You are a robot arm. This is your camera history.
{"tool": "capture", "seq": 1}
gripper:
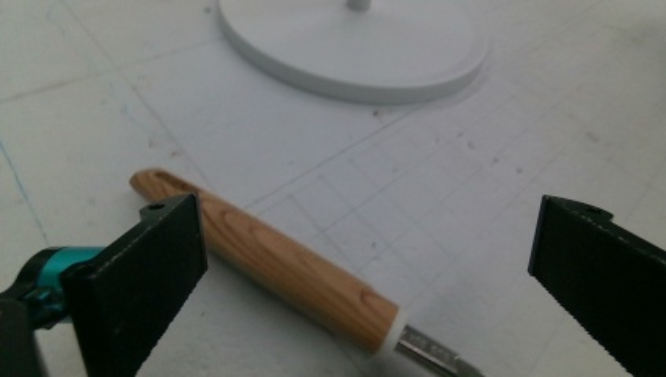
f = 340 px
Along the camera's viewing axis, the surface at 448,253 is 155 millimetres out.
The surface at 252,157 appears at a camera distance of 172 millimetres.
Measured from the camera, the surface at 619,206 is 189 millimetres away.
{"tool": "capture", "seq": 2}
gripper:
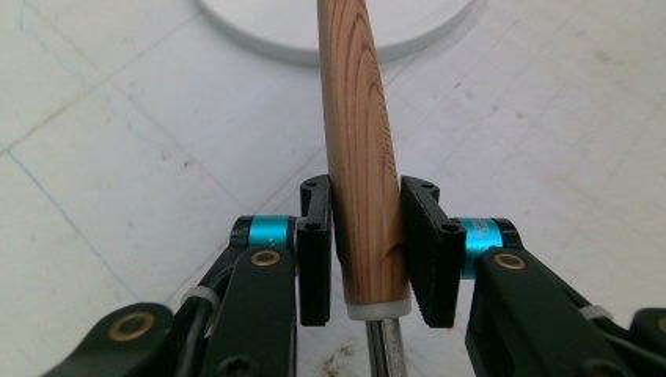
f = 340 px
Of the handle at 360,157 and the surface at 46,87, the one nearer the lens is the handle at 360,157.
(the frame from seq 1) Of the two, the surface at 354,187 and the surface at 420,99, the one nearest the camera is the surface at 354,187.
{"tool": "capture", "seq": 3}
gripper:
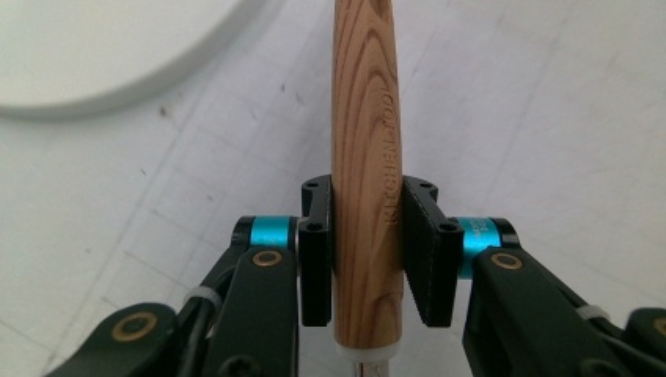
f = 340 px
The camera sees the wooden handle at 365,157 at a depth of 86 millimetres.
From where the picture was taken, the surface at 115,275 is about 136 millimetres away.
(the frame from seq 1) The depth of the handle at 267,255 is 122 millimetres.
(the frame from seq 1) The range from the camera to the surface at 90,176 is 152 millimetres.
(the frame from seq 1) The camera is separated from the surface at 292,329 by 126 millimetres.
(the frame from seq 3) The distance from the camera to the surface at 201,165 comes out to 141 millimetres.
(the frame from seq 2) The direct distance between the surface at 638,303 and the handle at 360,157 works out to 166 millimetres.
